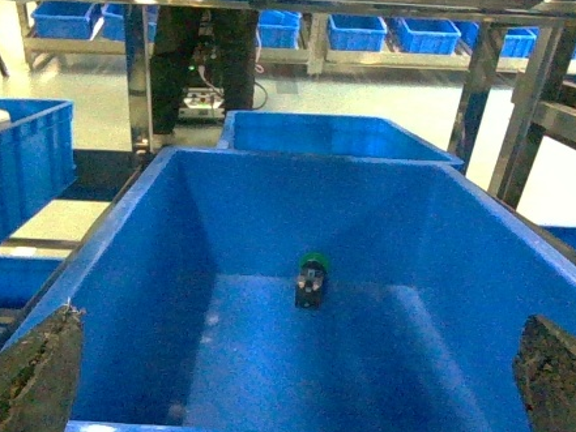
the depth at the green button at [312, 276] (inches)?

25.1 inches

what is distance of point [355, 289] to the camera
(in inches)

27.2 inches

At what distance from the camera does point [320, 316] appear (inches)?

24.7 inches

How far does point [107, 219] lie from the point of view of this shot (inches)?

15.9 inches

